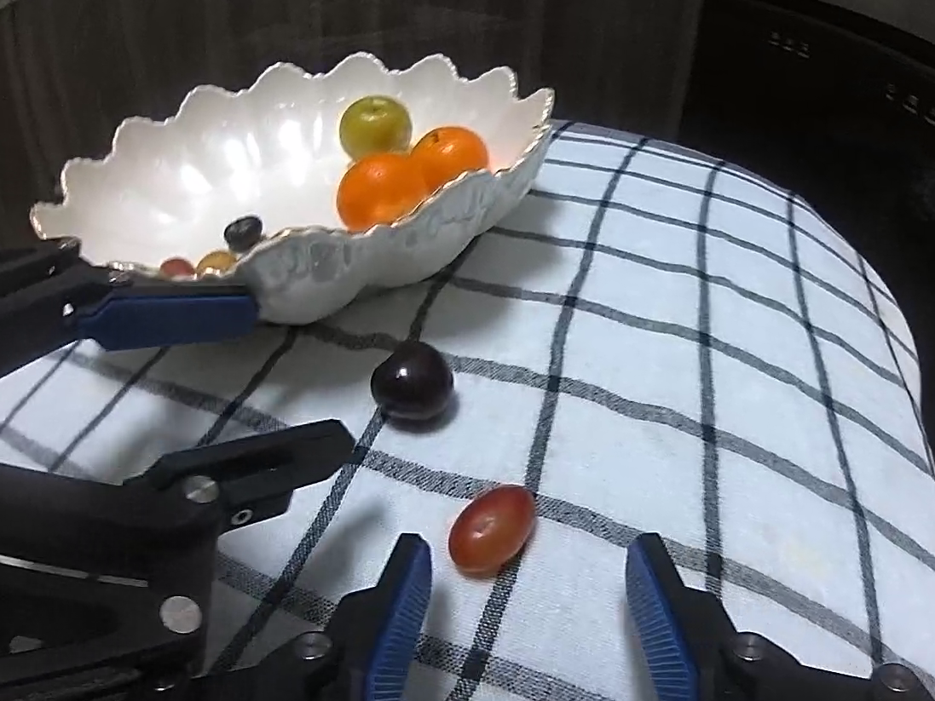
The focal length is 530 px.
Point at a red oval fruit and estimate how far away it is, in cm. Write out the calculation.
Pixel: (487, 534)
Opposite edges: (456, 565), (529, 492)
Span in pixels = √((529 − 456)² + (565 − 492)²) = 103 px
Real span ≈ 2.9 cm
Depth = focal length × real span / span in pixels = 530 × 2.9 / 103 = 14.9 cm
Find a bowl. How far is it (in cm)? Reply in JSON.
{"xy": [260, 150], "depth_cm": 30.5}
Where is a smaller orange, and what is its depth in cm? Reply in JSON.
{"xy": [383, 185], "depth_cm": 22.2}
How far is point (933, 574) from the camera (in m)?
0.14
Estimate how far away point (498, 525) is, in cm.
14.0
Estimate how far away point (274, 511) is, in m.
0.11
